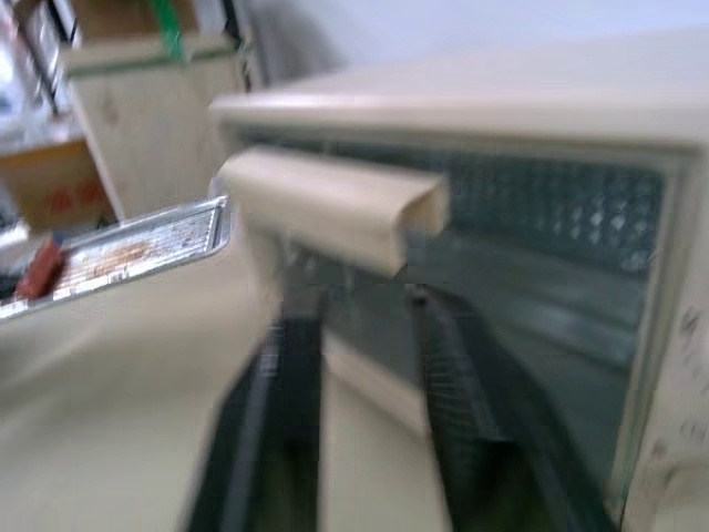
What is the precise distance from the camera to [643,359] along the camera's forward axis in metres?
0.155

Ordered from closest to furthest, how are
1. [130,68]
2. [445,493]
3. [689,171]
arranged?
[445,493], [689,171], [130,68]

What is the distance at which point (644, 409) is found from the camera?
0.159 m

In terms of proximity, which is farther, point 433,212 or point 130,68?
point 130,68

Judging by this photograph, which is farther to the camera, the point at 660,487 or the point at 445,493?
the point at 660,487

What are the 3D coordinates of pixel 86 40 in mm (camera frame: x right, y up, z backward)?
(-528, 454, -871)

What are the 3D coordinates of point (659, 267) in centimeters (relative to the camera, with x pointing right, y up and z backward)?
(10.0, -0.1, -13.9)

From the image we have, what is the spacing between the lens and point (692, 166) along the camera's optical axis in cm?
11.9

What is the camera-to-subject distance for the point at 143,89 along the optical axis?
2.777ft

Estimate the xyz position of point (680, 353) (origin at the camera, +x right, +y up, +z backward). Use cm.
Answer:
(10.7, -2.8, -14.0)

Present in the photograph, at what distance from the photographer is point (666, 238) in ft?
0.436

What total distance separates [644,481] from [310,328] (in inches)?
6.78

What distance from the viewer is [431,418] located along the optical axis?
78mm

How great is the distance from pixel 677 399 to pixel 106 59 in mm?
977

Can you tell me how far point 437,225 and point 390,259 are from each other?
21 millimetres

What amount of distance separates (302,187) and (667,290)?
136mm

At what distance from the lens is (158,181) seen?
888mm

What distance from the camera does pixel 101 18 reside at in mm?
865

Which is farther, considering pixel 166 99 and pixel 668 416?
pixel 166 99

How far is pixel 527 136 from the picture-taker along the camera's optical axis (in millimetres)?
147

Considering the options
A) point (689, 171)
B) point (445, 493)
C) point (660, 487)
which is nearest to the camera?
point (445, 493)

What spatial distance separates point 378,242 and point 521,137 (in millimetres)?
60

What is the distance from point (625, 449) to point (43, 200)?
1.004 meters
